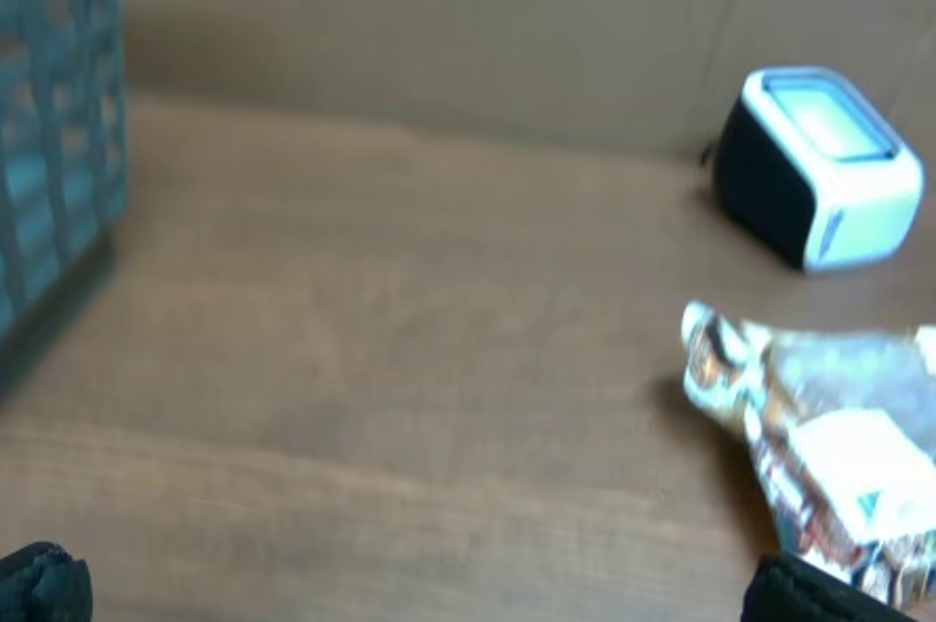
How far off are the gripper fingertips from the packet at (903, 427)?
26.9 cm in a straight line.
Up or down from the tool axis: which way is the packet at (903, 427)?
You'd move down.
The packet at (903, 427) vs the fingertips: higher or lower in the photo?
The packet at (903, 427) is higher in the photo.
